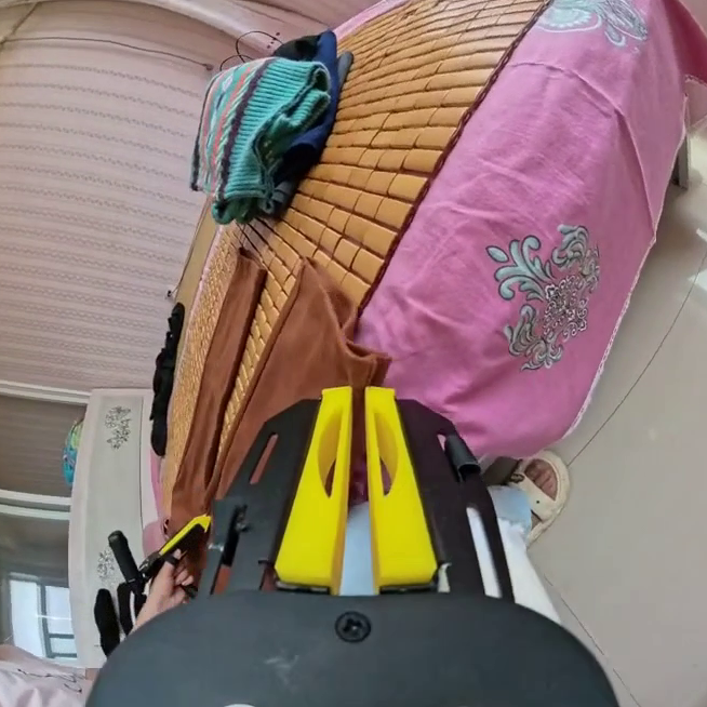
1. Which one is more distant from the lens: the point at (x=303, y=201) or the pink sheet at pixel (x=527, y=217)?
The point at (x=303, y=201).
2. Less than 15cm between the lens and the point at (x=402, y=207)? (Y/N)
N.
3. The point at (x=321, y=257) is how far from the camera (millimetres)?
302mm.
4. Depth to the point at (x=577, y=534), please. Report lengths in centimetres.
40.6cm.
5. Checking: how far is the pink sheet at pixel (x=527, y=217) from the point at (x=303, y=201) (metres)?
0.290m.
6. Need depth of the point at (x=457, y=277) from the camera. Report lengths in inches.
7.2in.
